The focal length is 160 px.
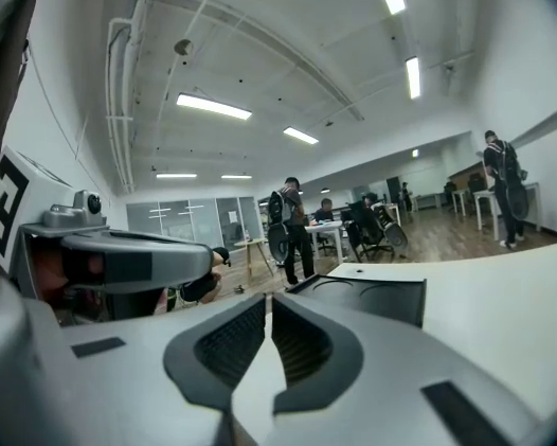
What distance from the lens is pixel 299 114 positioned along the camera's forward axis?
3.580m

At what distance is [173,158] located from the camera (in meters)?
4.176

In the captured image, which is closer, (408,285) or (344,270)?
(408,285)

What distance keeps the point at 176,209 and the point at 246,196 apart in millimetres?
2756

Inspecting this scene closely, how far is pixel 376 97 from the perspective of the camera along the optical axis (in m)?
2.865

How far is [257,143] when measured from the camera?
4.685 m

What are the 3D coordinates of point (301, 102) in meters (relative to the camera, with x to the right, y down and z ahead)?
(0.560, -2.769, 3.117)

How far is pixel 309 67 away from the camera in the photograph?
6.568ft

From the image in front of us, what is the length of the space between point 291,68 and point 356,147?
2.883 m

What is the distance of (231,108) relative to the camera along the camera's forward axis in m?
2.048

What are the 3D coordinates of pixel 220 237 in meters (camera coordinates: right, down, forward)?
(-2.164, 0.574, 5.781)

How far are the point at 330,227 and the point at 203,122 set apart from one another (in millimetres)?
3585

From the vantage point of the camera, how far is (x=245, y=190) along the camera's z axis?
6.515 meters

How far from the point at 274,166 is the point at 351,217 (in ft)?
13.930

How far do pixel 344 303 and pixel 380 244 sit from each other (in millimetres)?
3251

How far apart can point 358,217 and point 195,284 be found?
2.563m

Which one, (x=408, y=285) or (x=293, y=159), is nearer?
(x=408, y=285)

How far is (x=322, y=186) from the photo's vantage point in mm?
5687

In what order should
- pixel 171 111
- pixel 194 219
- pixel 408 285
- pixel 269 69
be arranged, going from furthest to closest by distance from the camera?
pixel 194 219
pixel 171 111
pixel 269 69
pixel 408 285

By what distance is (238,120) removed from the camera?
338.5 centimetres

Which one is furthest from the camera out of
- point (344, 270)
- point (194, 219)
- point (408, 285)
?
point (194, 219)

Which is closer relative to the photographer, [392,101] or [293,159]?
[392,101]

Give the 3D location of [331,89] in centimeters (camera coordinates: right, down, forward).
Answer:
(112.4, -267.4, 256.7)
